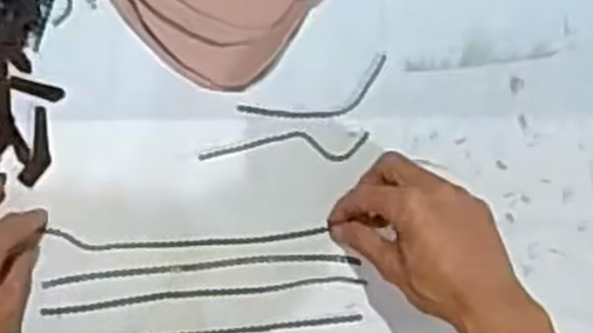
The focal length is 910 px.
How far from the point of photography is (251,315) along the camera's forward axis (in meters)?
0.670

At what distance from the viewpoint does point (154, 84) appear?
0.673m

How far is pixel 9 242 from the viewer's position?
23.23 inches

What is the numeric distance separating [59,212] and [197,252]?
105 mm

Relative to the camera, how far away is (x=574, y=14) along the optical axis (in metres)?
0.713

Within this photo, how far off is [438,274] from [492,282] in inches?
1.35

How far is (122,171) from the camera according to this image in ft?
2.198

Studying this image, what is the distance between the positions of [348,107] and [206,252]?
6.00 inches

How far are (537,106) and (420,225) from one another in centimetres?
17.2

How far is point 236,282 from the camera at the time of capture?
2.194ft

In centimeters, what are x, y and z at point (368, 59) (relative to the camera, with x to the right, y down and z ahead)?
(5.5, -8.2, 69.5)

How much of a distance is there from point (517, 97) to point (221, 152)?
23.3 cm

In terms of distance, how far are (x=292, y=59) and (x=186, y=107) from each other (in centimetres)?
8.8

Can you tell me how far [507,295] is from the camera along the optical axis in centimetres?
57.7

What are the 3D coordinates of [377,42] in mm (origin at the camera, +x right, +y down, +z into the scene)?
(62, -95, 698)

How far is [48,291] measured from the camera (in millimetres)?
647

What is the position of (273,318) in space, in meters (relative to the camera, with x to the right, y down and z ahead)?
(-0.017, 0.112, 0.672)

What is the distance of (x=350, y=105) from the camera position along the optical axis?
27.18 inches
